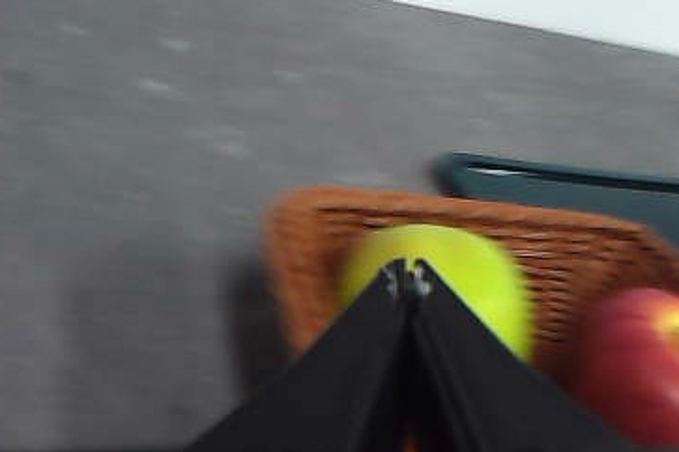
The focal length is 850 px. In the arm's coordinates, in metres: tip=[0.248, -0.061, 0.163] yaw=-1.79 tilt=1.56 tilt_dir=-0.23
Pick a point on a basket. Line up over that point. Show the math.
Basket: pixel (580, 253)
Going straight down, the gripper lands: below the picture
Offset right in the picture ≈ 0.117 m
Offset up in the picture ≈ 0.228 m
Picture right, in the arm's axes = (cos(yaw), sin(yaw)) = (cos(-1.79), sin(-1.79)) = (-0.217, -0.976)
Picture up, in the arm's axes = (-sin(yaw), cos(yaw)) = (0.976, -0.217)
Move = offset right × picture right + offset up × picture up = 0.117 × (-0.217, -0.976) + 0.228 × (0.976, -0.217) = (0.197, -0.164) m
Goal = tip + move = (0.248, -0.061) + (0.197, -0.164) = (0.445, -0.225) m
Distance to move = √(0.197² + (-0.164)²) = 0.256 m
Lined up before moving (within 0.02 m)? 0.256 ≥ 0.02, so no
